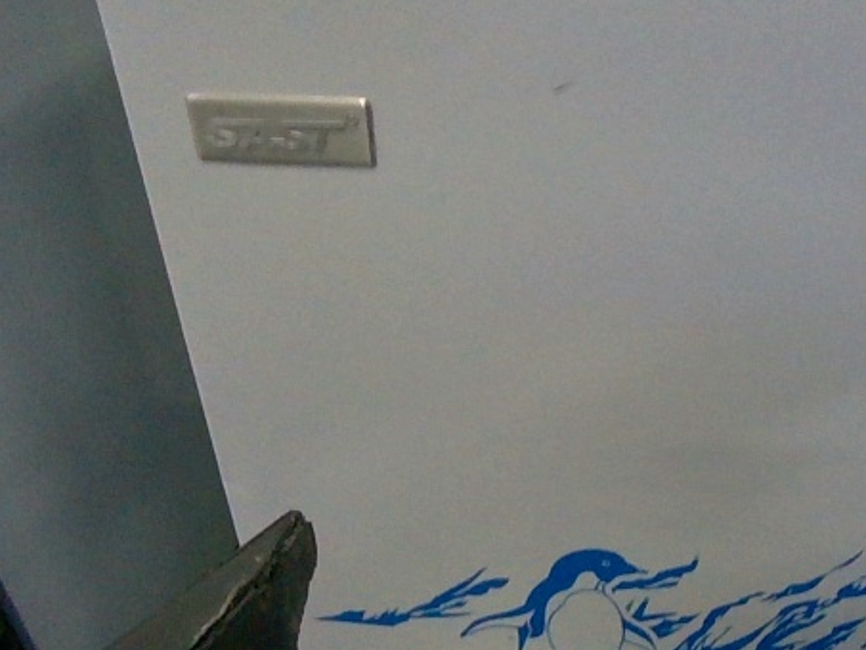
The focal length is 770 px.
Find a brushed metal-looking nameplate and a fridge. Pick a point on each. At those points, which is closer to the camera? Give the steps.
Brushed metal-looking nameplate: pixel (281, 129), depth ≈ 28.3 cm
Fridge: pixel (608, 337), depth ≈ 31.2 cm
Comparison: 28.3 < 31.2
Closer to the camera: brushed metal-looking nameplate
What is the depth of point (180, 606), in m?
0.077
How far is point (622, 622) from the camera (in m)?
0.395
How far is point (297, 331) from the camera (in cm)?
32.9
